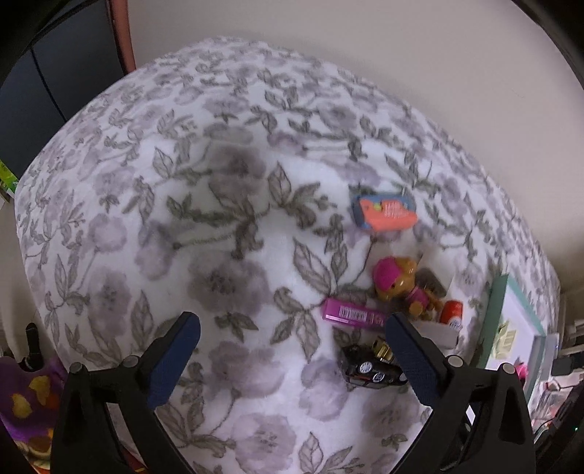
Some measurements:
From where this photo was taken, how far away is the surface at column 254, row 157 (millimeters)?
230mm

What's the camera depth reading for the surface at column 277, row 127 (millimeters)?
264mm

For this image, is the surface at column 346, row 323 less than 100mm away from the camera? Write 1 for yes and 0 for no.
0

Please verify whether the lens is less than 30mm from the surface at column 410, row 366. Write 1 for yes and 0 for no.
0

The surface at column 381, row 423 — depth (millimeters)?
160mm

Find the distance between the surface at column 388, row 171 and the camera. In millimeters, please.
259mm

